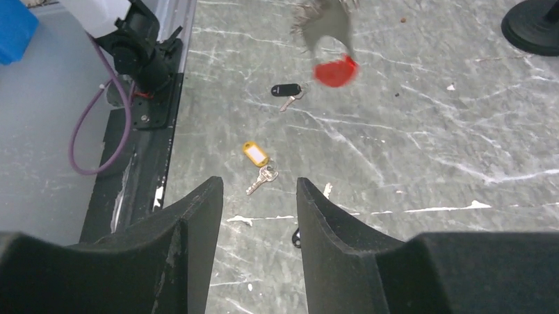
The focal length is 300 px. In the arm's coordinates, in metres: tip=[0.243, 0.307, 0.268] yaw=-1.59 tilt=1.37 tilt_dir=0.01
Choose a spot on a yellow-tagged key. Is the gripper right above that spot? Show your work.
Yellow-tagged key: at (254, 153)
Spot straight below the gripper: (301, 258)
Gap right in the picture ≈ -0.061 m
Gap up in the picture ≈ 0.148 m
Picture right, in the arm's axes = (cos(yaw), sin(yaw)) = (cos(-1.59), sin(-1.59)) = (-0.019, -1.000)
Picture up, in the arm's axes = (-sin(yaw), cos(yaw)) = (1.000, -0.019)
Move = gap right · picture right + gap up · picture up = -0.061 · (-0.019, -1.000) + 0.148 · (1.000, -0.019) = (0.149, 0.058) m
Target = tip + move = (0.243, 0.307) + (0.149, 0.058) = (0.392, 0.365) m
Length of the move = √(0.149² + 0.058²) = 0.160 m
Lined up (within 0.02 m)? 0.160 ≥ 0.02, so no
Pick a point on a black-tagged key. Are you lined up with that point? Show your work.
Black-tagged key: at (287, 89)
Spot straight below the gripper: (301, 258)
Gap right in the picture ≈ -0.009 m
Gap up in the picture ≈ 0.260 m
Picture right, in the arm's axes = (cos(yaw), sin(yaw)) = (cos(-1.59), sin(-1.59)) = (-0.019, -1.000)
Picture up, in the arm's axes = (-sin(yaw), cos(yaw)) = (1.000, -0.019)
Move = gap right · picture right + gap up · picture up = -0.009 · (-0.019, -1.000) + 0.260 · (1.000, -0.019) = (0.260, 0.004) m
Target = tip + move = (0.243, 0.307) + (0.260, 0.004) = (0.503, 0.311) m
Length of the move = √(0.260² + 0.004²) = 0.260 m
Lined up (within 0.02 m)? 0.260 ≥ 0.02, so no
